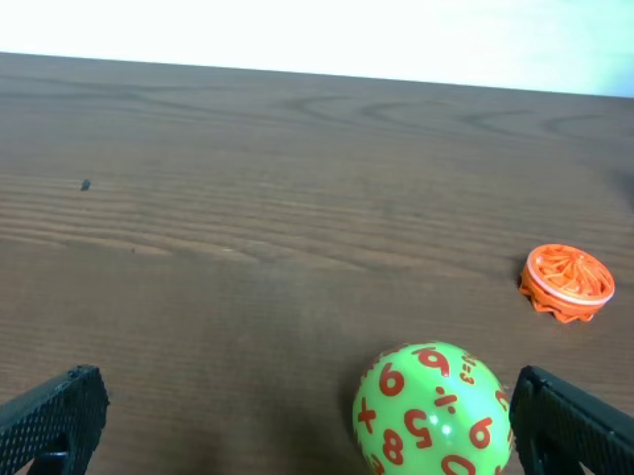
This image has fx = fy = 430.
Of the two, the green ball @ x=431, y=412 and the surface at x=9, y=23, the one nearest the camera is the green ball @ x=431, y=412.
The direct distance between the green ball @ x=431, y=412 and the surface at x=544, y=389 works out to 7.5 centimeters.
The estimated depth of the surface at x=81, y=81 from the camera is 49.5 centimeters.
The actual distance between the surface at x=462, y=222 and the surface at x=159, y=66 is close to 42.5 centimeters.
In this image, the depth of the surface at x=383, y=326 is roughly 26.3 centimeters.
